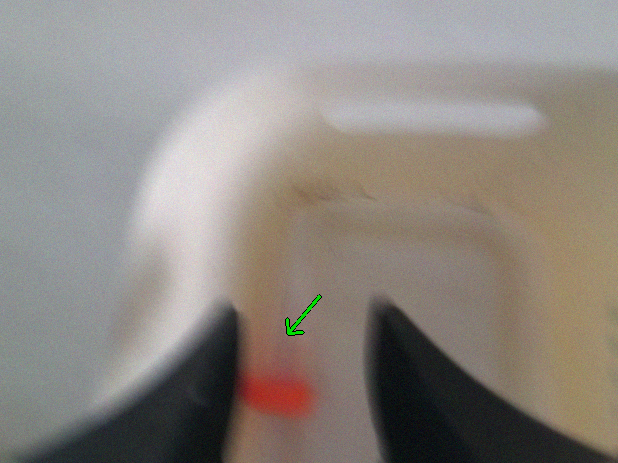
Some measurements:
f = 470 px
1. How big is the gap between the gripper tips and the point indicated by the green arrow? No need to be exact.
About 6 in from the point indicated by the green arrow.
